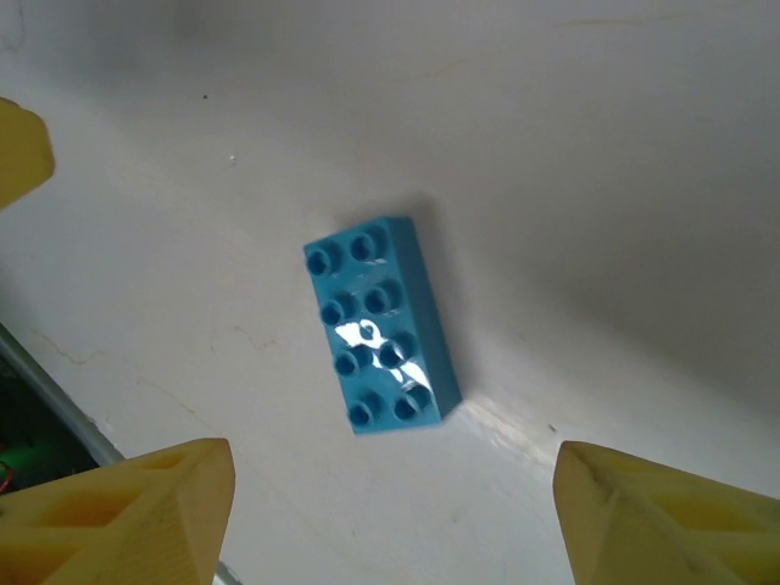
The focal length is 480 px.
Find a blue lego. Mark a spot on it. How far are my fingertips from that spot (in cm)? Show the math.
Where the fingertips would meet: at (394, 463), depth ≈ 9.4 cm
Blue lego: at (367, 268), depth ≈ 14.4 cm
Forward = object depth − fingertip depth = 14.4 − 9.4 = 5.0 cm
Right of the fingertips ≈ -0.7 cm
Down from the fingertips ≈ -4.1 cm
Distance = √(forward² + right² + down²) = √(5.0² + (-0.7)² + (-4.1)²) = 6.5 cm
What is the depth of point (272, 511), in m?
0.201
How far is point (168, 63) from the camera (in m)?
0.199
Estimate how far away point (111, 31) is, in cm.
21.3
